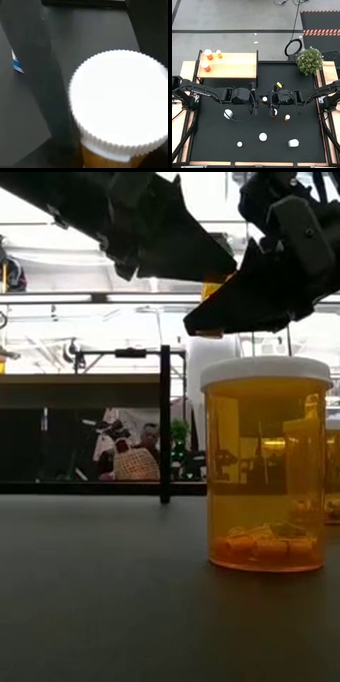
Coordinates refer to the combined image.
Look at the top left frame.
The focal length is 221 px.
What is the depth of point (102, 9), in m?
0.512
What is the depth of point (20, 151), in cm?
25.1
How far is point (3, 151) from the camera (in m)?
0.249
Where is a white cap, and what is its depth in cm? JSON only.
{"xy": [125, 105], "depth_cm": 5.1}
